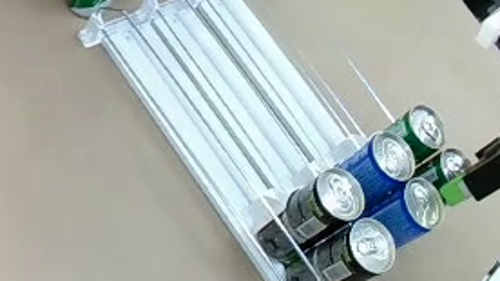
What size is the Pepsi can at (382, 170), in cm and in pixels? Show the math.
Physical size ≈ 5.3 cm
Edges: (364, 145), (397, 191)
Size in the image = √((397 − 364)² + (191 − 145)²) = 57 px
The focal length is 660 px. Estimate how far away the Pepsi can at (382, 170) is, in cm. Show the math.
Distance = focal length × physical size ÷ size in the image = 660 × 5.3 ÷ 57 = 61.4 cm
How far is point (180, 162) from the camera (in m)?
0.67
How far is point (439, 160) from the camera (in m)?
0.63
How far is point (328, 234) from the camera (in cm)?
59.4
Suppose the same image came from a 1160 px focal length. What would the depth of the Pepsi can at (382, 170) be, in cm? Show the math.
Distance = focal length × physical size ÷ size in the image = 1160 × 5.3 ÷ 57 = 107.9 cm
